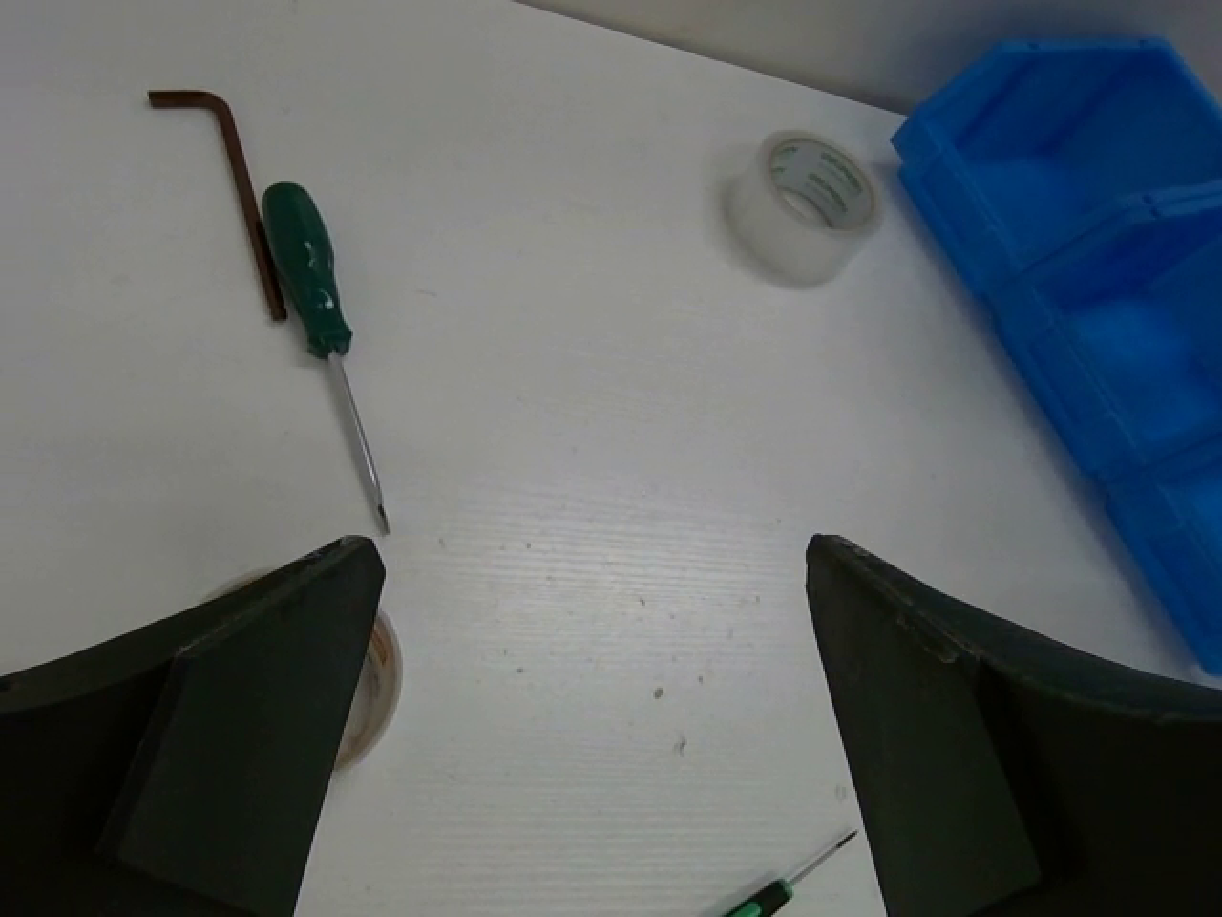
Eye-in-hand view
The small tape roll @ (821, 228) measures 89 mm across.
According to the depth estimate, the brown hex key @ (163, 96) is 413 mm from the camera.
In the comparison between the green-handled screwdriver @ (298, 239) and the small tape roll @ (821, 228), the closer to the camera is the green-handled screwdriver.
